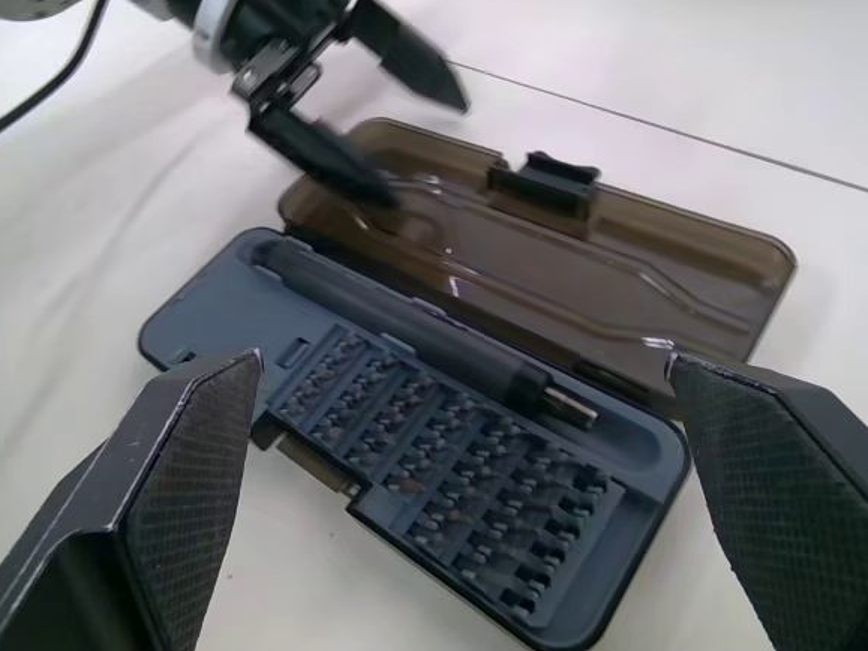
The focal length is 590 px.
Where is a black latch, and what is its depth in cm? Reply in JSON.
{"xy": [553, 183], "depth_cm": 25.5}
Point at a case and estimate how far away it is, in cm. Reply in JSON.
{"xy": [416, 330], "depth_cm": 21.8}
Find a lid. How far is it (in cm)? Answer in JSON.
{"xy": [586, 273], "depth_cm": 24.2}
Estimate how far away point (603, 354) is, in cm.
22.1
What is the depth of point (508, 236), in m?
0.260
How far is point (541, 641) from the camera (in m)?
0.166
